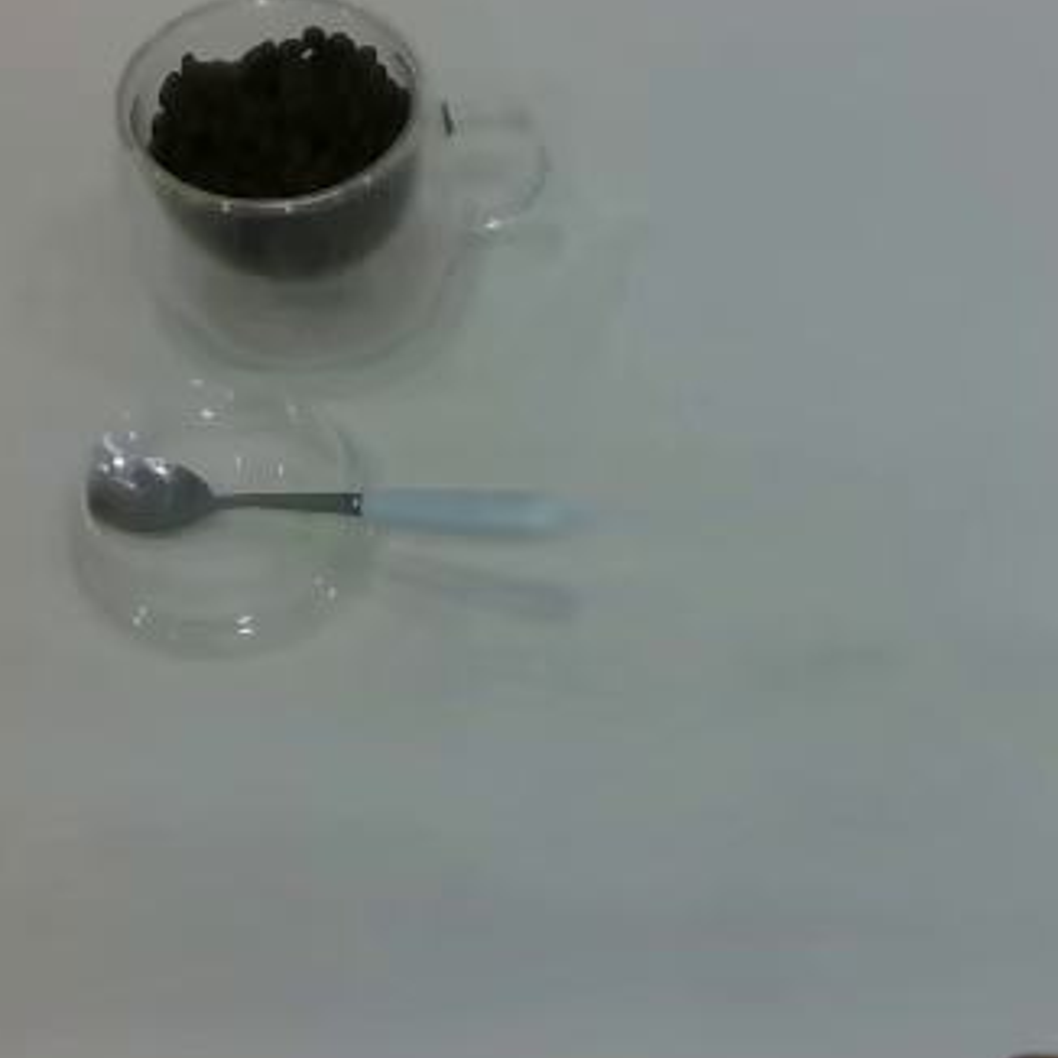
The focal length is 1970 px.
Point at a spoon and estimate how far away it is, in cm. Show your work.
Pixel: (147, 494)
Opposite edges: (90, 491), (552, 532)
Apparent span = sqrt((552 - 90)**2 + (532 - 491)**2) = 464 px
True span ~ 13.2 cm
Depth = focal length * true span / apparent span = 1970 * 13.2 / 464 = 56.0 cm
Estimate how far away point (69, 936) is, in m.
0.50
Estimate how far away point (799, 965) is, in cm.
49.6
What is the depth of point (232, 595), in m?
0.56
